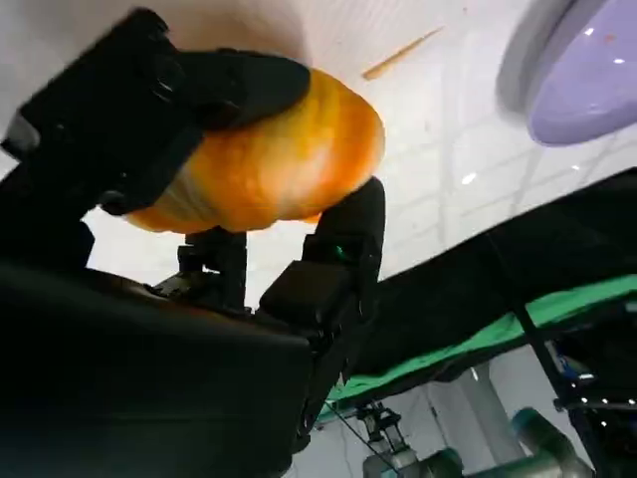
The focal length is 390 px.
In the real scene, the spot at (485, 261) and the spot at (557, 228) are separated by 165 mm, point to point.
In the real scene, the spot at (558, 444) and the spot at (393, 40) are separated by 1287 mm, point to point.
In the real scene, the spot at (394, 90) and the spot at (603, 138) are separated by 278 mm, point to point.
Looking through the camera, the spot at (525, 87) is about 251 mm away.
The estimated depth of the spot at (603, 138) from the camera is 368 mm.
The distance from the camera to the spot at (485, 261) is 808 mm.
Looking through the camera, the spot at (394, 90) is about 214 mm away.
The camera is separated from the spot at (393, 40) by 183 mm.
